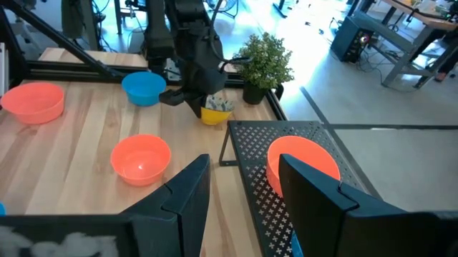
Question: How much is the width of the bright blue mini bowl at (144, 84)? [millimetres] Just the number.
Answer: 113

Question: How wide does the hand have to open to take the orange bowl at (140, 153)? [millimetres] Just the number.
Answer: 112

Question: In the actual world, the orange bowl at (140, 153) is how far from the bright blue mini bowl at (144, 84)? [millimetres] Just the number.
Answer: 258

